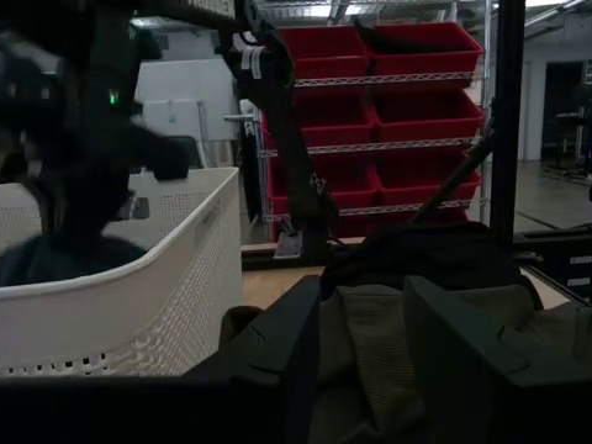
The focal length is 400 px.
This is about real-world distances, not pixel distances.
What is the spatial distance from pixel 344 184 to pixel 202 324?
2012 millimetres

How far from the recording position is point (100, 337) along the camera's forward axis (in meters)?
0.128

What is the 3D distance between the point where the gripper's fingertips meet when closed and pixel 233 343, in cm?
4.9

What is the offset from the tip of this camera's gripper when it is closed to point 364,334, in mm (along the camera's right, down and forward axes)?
(24, 52, 143)

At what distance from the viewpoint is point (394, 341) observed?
0.810 feet

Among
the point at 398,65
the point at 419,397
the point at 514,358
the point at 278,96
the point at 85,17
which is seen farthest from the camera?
the point at 398,65

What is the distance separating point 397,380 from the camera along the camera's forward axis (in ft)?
0.734

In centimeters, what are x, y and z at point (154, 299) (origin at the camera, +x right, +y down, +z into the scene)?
(-4.9, 2.7, 14.3)

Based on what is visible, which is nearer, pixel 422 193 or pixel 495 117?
pixel 495 117

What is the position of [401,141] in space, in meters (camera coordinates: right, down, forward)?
(0.558, -0.426, 2.070)

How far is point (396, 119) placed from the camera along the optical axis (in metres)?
2.173

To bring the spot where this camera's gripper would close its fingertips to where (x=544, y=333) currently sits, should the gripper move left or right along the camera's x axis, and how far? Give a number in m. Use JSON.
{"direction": "right", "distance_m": 0.156}

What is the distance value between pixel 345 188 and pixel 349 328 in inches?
76.83

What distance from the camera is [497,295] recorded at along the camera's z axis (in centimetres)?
28.1

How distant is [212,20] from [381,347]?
392 mm

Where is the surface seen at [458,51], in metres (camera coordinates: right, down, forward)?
(0.822, -0.867, 1.958)

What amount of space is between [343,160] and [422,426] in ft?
6.645

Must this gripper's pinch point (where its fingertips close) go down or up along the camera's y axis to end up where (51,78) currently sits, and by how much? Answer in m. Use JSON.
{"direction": "up", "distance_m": 0.114}

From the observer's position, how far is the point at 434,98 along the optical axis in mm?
2144

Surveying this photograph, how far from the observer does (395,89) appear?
2.104 meters

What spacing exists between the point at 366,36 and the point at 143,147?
202.0cm

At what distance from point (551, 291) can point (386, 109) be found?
5.812ft

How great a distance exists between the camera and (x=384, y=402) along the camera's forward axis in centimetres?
20.8

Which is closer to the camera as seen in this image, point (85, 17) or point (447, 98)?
point (85, 17)

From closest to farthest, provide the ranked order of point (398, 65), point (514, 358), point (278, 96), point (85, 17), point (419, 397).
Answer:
point (514, 358) < point (419, 397) < point (85, 17) < point (278, 96) < point (398, 65)

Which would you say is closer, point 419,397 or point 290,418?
point 290,418

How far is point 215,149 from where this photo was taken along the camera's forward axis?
381.0 cm
